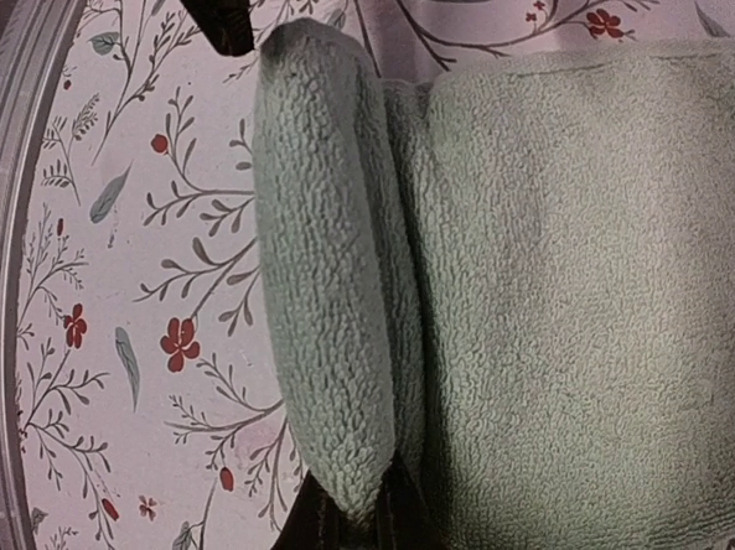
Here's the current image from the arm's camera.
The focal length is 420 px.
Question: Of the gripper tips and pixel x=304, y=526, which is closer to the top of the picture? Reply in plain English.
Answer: The gripper tips are nearer the top of the picture than pixel x=304, y=526.

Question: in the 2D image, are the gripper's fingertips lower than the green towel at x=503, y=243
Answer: Yes.

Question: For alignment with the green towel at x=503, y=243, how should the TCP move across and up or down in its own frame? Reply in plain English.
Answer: You'd move 36 millimetres right and 46 millimetres up.

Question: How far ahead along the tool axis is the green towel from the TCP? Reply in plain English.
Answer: Looks like 29 millimetres.

